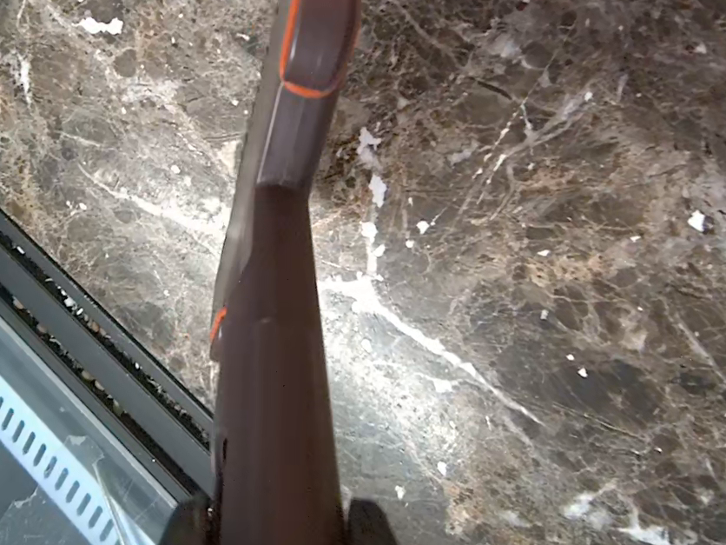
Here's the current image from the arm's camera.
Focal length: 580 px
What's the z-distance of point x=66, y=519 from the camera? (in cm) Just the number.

38.3

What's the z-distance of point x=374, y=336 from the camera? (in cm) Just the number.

31.8

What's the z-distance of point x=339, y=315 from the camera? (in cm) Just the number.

32.0

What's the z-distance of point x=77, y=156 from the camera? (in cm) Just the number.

34.2

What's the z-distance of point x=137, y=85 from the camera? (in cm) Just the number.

32.5

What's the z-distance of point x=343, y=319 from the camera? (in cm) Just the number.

32.1

